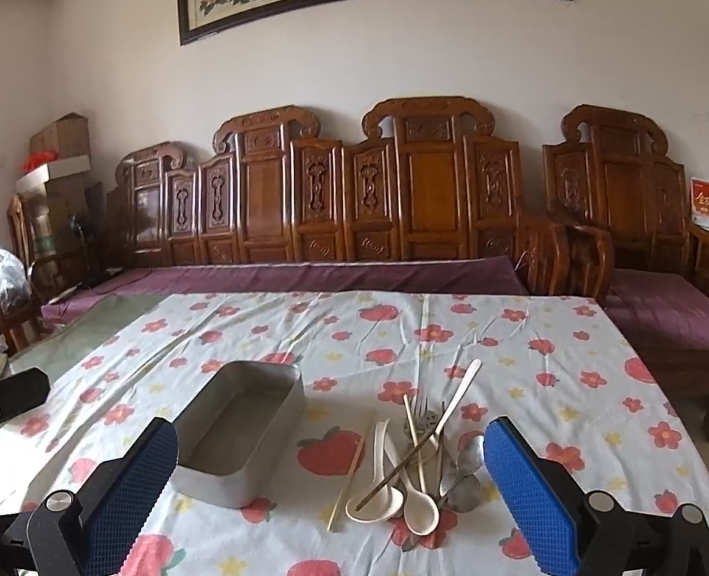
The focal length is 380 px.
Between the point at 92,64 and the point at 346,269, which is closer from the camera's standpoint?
the point at 346,269

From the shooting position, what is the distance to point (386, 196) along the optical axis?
144.0 centimetres

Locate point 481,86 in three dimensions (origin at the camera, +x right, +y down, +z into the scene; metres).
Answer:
(0.511, -0.809, 1.285)

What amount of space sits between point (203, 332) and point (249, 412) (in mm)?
309

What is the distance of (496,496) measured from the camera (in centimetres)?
32.1

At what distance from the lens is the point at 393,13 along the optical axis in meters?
1.252

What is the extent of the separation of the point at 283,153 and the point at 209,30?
31.06 inches

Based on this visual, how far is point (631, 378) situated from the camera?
459 mm

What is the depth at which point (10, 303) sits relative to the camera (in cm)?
130.1

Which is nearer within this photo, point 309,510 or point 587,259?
point 309,510

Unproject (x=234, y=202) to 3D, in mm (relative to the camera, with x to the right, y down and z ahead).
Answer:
(-533, -391, 1603)

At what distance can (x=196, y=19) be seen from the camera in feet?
4.546

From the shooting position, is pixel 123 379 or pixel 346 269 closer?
pixel 123 379

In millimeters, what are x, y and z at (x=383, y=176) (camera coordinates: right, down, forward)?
(118, -439, 1433)

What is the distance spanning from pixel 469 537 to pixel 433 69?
152.7 cm

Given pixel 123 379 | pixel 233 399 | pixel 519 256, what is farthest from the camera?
pixel 519 256

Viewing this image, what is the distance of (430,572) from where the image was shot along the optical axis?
0.250 meters

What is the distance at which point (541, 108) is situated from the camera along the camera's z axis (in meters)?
1.250

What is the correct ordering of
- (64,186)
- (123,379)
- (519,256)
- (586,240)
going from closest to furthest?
(123,379) < (586,240) < (519,256) < (64,186)

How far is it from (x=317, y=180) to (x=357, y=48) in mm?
608

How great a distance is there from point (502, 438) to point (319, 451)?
0.347 m

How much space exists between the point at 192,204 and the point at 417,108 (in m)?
1.105

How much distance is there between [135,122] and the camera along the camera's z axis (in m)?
1.660
